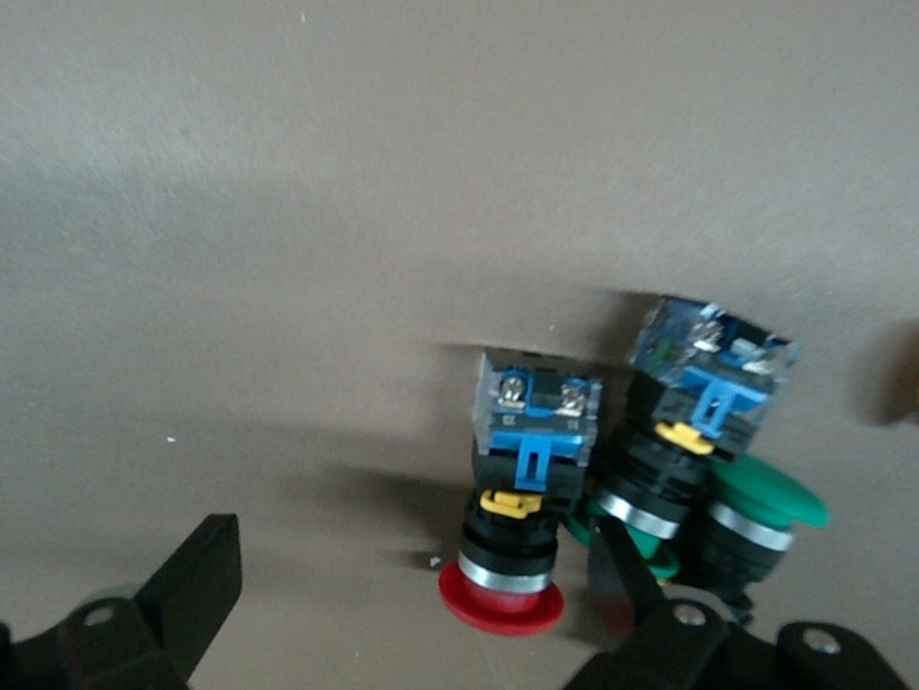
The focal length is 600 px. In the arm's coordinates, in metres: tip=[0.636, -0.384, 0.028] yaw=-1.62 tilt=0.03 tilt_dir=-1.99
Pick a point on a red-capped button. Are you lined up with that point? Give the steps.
Red-capped button: pixel (513, 569)
Going straight down, the gripper lands at: (418, 508)
Gap right in the image ≈ 0.026 m
Gap up in the image ≈ -0.002 m
Image right, in the arm's axes = (cos(yaw), sin(yaw)) = (cos(-1.62), sin(-1.62)) = (-0.049, -0.999)
Image up, in the arm's axes = (-sin(yaw), cos(yaw)) = (0.999, -0.049)
Move = gap right × image right + gap up × image up = 0.026 × (-0.049, -0.999) + (-0.002) × (0.999, -0.049) = (-0.003, -0.026) m
New position = tip + move = (0.636, -0.384) + (-0.003, -0.026) = (0.633, -0.410) m
Distance to move = √((-0.003)² + (-0.026)²) = 0.026 m
Lined up (within 0.02 m)? 0.026 ≥ 0.02, so no
